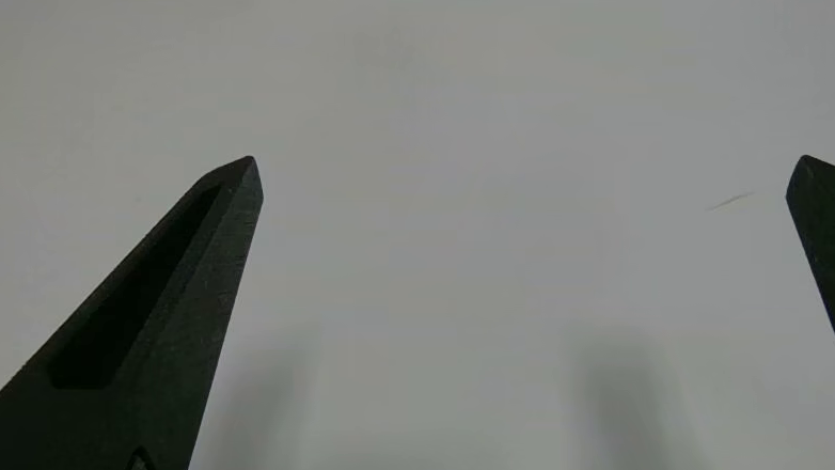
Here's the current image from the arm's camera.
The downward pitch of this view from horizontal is 46°.
